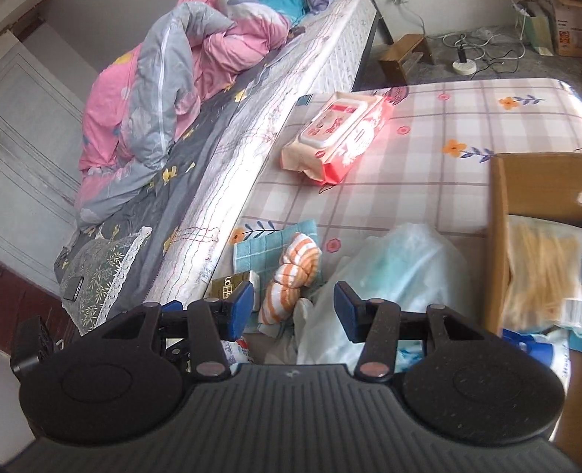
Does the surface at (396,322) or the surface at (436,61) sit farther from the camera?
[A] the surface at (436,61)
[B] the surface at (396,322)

A

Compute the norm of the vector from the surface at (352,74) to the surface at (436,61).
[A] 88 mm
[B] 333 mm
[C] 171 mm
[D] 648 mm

D

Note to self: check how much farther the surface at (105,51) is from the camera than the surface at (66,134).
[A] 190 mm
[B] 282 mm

B

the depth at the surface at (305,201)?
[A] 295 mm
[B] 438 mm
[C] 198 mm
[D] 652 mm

B

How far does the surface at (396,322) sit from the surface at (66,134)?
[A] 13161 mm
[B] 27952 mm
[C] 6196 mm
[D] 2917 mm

D

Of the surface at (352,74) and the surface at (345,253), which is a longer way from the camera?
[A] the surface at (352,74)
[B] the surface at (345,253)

A

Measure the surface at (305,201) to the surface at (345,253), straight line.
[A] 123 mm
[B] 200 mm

A

